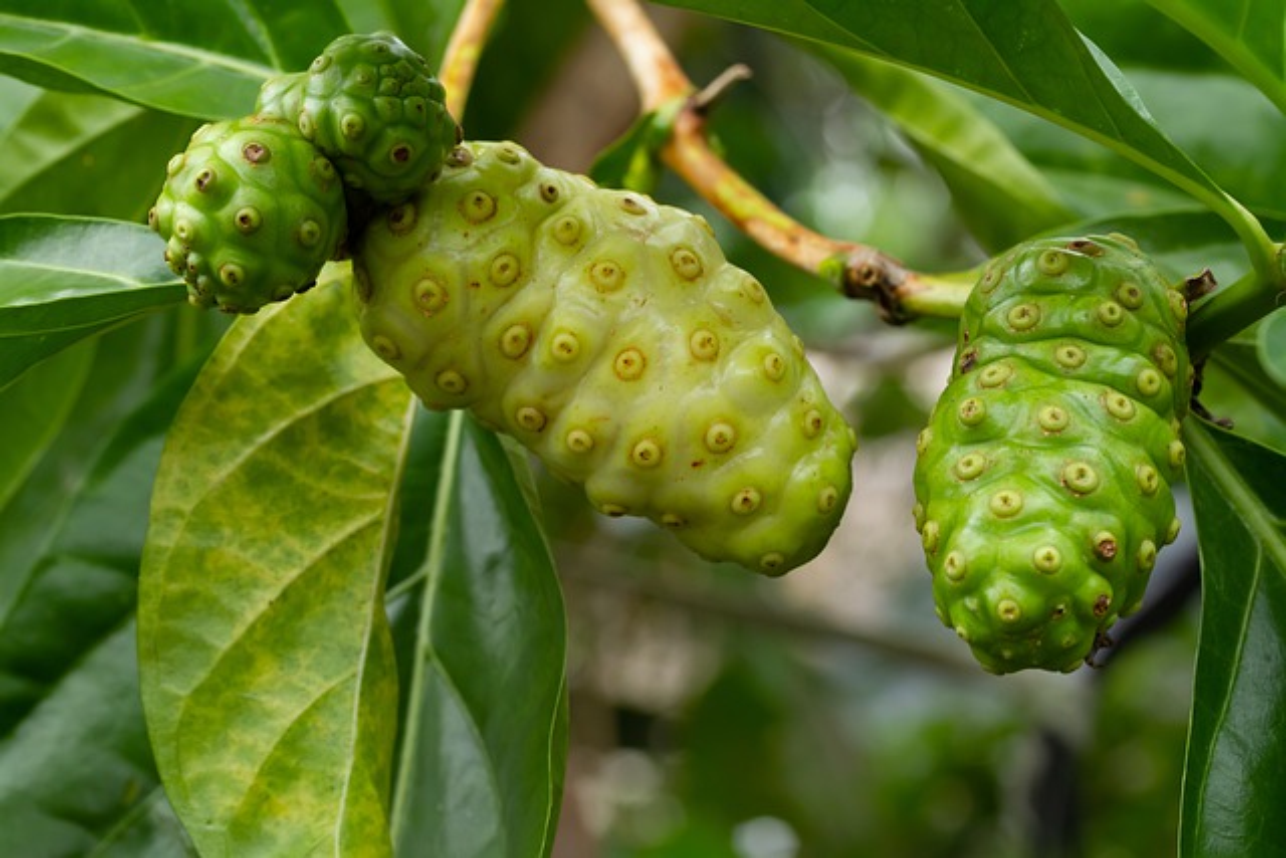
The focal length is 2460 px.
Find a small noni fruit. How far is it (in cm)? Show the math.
Location: (607, 352)
Edge pixels: (394, 207), (840, 509)
Apparent span = sqrt((840 - 394)^2 + (509 - 207)^2) = 539 px
Actual span: about 8.5 cm
Distance from the camera = focal length * actual span / apparent span = 2460 * 8.5 / 539 = 38.8 cm
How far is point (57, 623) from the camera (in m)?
0.471
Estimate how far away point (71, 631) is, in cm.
47.1
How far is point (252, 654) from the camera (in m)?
0.431
